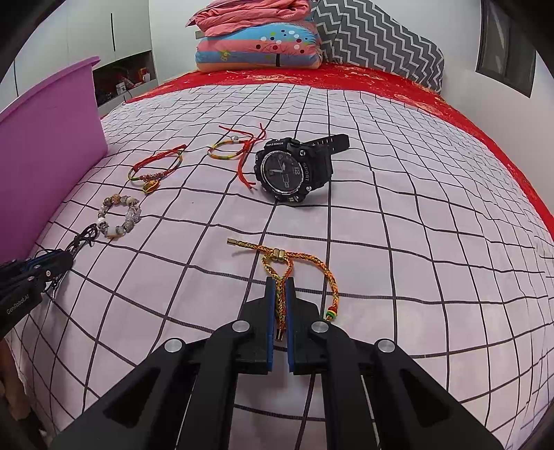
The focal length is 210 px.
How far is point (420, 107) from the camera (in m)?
0.538
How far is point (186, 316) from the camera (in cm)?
11.5
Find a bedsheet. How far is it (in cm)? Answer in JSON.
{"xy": [435, 247], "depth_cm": 14.9}
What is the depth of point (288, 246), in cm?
14.9
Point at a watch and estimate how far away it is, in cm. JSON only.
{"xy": [289, 169], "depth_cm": 16.5}
